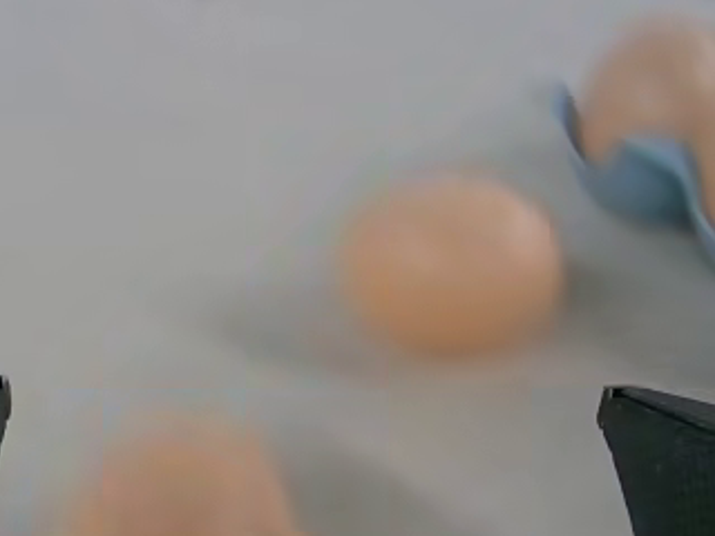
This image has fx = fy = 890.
the spot at pixel (x=407, y=237) depth (from camera): 20cm
camera-to-spot at pixel (x=483, y=318) distance: 20cm
the spot at pixel (x=615, y=94) depth from viewpoint: 26cm
the spot at pixel (x=646, y=416) camera distance: 10cm
how much farther the spot at pixel (x=655, y=137) is than the spot at pixel (x=470, y=206): 4cm
distance camera to the spot at pixel (x=673, y=161): 24cm
